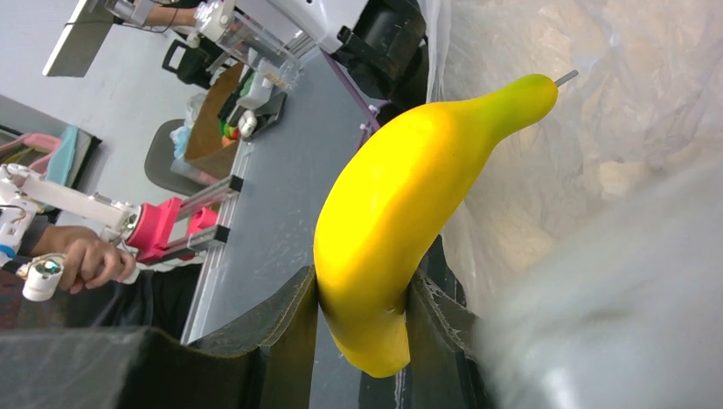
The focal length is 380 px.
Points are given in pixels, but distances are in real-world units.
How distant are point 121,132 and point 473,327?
273.7 centimetres

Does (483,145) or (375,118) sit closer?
(483,145)

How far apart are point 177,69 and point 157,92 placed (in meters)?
0.46

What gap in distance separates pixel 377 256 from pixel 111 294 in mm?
995

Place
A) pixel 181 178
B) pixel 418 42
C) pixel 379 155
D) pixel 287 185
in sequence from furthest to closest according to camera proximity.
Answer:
pixel 181 178
pixel 287 185
pixel 418 42
pixel 379 155

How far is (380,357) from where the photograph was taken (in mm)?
147

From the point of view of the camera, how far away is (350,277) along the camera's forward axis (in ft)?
0.37

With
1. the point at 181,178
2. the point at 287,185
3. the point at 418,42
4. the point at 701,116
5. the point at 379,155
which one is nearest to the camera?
the point at 379,155

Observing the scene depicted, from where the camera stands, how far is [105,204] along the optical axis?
908 millimetres

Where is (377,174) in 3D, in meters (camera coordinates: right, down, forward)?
(0.004, -0.008, 0.103)

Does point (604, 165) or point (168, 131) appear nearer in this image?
point (604, 165)

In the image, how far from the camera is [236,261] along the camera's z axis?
669mm

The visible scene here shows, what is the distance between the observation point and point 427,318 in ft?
0.31

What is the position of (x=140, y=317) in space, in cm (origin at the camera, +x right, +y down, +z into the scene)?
(-52.5, 26.9, 90.1)

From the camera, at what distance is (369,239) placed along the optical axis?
4.14 inches

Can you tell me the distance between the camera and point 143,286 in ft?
3.13

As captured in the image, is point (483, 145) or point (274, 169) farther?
point (274, 169)

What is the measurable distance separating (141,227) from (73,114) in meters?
1.82

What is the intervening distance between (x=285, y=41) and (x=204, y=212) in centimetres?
40.7

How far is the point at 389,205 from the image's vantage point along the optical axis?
0.10m

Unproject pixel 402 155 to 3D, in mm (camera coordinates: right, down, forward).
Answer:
(11, -13, 102)

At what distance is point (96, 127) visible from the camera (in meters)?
2.27

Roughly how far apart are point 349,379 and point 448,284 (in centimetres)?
14.5
